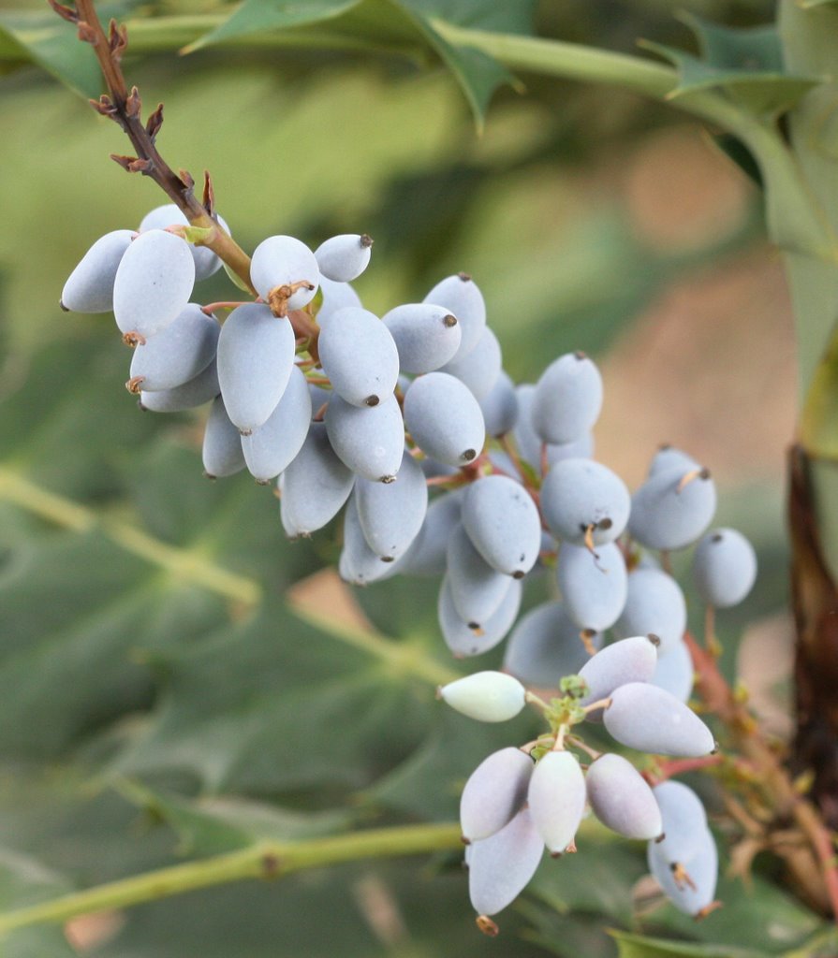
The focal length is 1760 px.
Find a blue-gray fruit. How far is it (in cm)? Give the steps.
Position in the image: (444, 419)
Edge pixels: (419, 376), (470, 461)
Size in pixels = √((470 − 419)² + (461 − 376)²) = 99 px
Physical size ≈ 1.1 cm
Depth = focal length × physical size / size in pixels = 1760 × 1.1 / 99 = 19.6 cm
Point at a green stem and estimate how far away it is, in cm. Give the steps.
Position in the image: (710, 107)
Edge pixels: (436, 21), (836, 241)
Size in pixels = √((836 − 436)² + (241 − 21)²) = 457 px
Physical size ≈ 6.8 cm
Depth = focal length × physical size / size in pixels = 1760 × 6.8 / 457 = 26.2 cm
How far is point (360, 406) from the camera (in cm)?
19.4
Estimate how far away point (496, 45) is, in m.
0.273
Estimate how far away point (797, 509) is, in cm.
26.4
